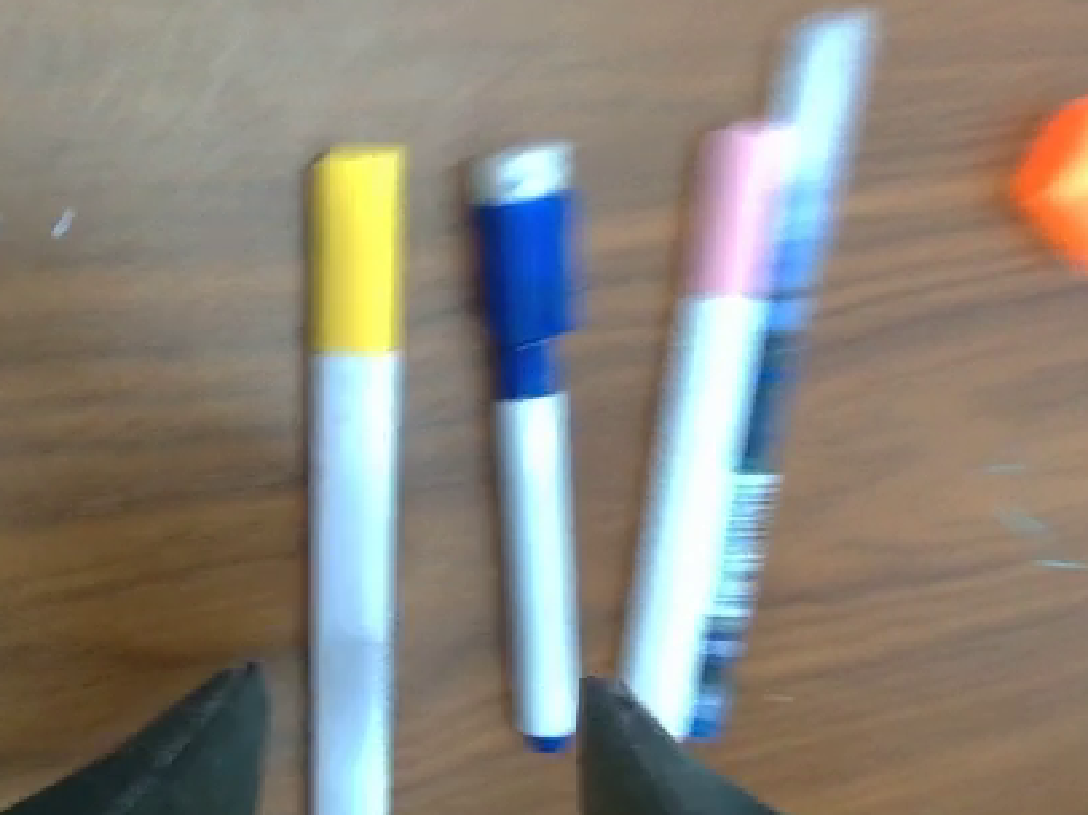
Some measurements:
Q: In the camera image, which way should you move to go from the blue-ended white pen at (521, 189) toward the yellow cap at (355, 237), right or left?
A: Left.
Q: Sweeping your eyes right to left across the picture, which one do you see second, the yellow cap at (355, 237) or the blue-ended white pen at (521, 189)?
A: The yellow cap.
